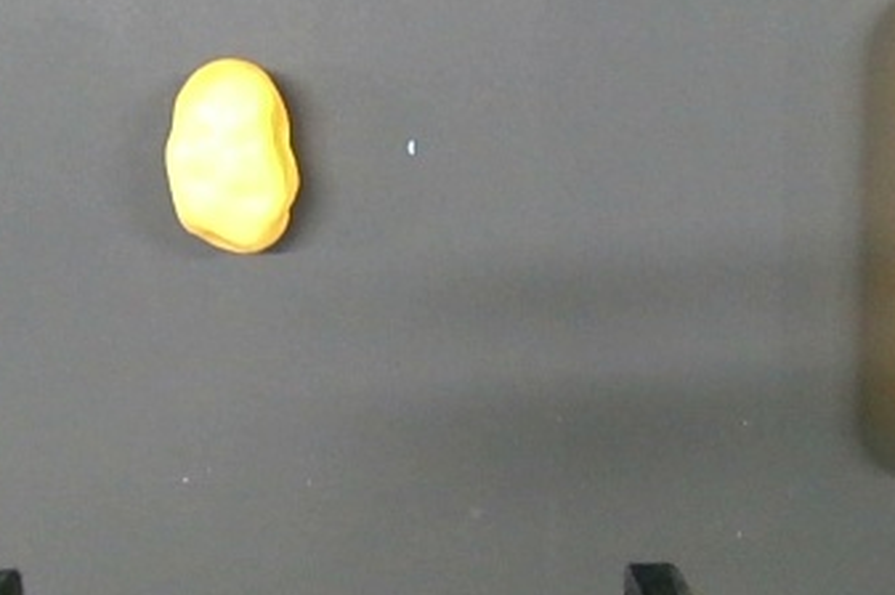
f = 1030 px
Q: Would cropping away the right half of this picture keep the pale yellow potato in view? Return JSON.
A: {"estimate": "yes"}
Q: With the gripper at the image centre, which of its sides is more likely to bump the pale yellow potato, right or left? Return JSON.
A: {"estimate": "left"}
